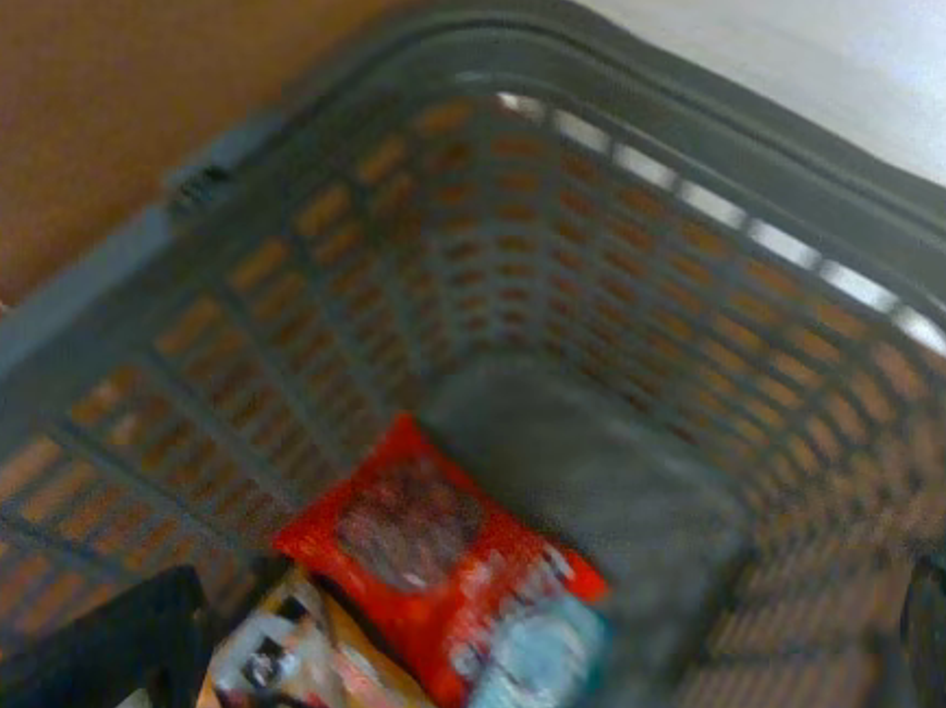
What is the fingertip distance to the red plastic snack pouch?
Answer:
33.0 centimeters, roughly.
